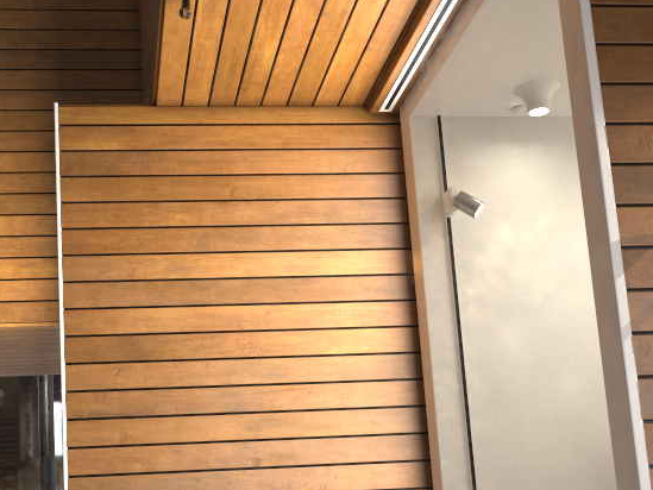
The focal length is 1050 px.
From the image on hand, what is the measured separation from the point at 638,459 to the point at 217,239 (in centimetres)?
264

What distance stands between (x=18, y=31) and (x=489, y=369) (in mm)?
3641

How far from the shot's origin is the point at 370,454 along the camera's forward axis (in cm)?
504

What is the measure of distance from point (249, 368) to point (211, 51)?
1481 mm

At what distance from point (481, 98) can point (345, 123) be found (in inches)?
27.8

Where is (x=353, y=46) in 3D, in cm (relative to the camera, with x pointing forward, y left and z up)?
(497, -12, 89)

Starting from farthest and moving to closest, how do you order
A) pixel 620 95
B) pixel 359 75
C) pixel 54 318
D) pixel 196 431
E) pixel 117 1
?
pixel 117 1 > pixel 54 318 > pixel 359 75 > pixel 196 431 > pixel 620 95

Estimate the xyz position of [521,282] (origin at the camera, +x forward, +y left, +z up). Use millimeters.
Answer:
(5266, -952, -189)

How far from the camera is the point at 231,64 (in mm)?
5021

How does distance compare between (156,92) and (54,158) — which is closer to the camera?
(156,92)

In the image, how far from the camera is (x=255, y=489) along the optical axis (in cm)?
488

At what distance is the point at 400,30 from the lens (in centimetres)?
486

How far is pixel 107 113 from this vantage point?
531cm

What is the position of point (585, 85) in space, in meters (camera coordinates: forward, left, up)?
(3.49, -0.81, 0.50)

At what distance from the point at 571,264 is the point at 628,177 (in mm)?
1998

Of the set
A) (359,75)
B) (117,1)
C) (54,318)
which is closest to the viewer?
(359,75)

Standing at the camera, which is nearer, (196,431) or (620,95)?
(620,95)

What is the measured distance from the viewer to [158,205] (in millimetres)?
5216

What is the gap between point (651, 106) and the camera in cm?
348

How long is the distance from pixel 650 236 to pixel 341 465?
7.13ft

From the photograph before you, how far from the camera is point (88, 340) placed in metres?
4.95

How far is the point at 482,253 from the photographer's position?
5.27 meters
